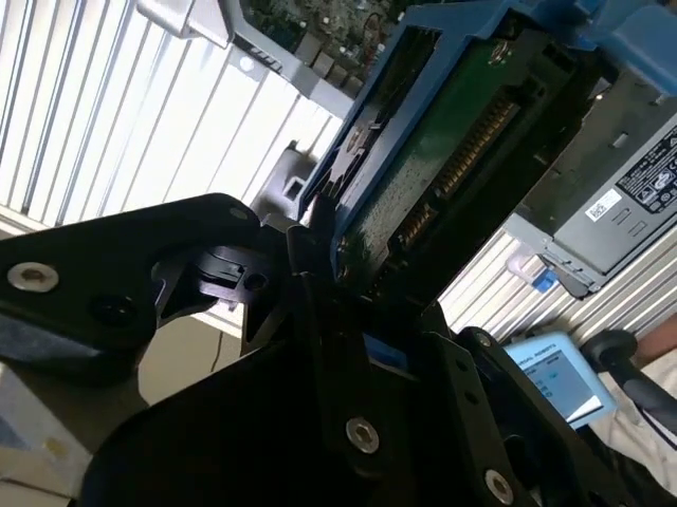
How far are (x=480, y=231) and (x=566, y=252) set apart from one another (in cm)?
28.5

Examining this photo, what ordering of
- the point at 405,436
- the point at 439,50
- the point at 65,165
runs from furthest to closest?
the point at 65,165 > the point at 439,50 > the point at 405,436

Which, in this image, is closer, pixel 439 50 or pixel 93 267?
pixel 93 267

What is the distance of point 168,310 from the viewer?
9.7 centimetres

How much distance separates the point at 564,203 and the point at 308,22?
282 millimetres

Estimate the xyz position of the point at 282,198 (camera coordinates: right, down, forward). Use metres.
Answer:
(-0.063, -0.063, 0.493)

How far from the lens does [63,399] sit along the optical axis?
6.1 centimetres

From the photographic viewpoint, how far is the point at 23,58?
0.429 m

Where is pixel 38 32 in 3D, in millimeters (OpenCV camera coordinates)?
(-299, -221, 417)

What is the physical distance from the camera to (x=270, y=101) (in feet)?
1.459

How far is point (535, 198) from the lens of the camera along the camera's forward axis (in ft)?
1.234

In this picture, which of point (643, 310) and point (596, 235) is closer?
point (596, 235)

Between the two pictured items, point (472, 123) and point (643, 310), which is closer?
point (472, 123)

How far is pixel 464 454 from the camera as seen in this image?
7.3 centimetres

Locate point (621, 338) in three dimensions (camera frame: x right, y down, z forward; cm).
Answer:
(42.1, 12.9, 61.3)

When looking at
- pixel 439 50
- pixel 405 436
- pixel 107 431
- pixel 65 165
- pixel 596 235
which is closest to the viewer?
pixel 107 431

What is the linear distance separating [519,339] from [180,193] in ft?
1.625

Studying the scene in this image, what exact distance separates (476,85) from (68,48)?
0.479 m

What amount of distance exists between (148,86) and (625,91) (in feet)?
1.481

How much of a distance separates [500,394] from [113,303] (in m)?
0.092

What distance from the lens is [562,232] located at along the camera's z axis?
0.334 m

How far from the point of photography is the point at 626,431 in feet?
3.005

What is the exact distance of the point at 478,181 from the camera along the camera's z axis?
0.094 metres
